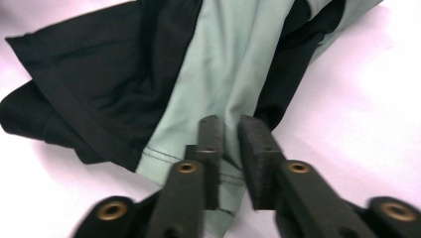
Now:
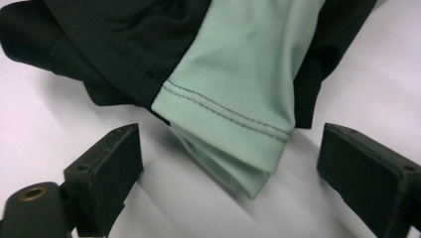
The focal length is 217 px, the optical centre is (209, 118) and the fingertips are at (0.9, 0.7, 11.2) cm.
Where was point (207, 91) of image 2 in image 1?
[180, 154]
